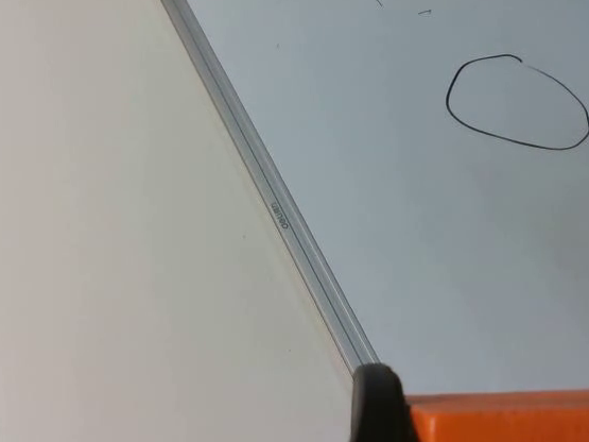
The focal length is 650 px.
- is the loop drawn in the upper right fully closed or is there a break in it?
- it's roughly closed, with the line getting thin and faint near the top.
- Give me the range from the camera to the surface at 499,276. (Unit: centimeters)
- 41.6cm
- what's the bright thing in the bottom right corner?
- an orange block-like part, only partly in view
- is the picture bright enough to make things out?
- yes, it's evenly lit and easy to make out, though a bit muted.
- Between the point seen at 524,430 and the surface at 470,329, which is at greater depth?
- the surface at 470,329
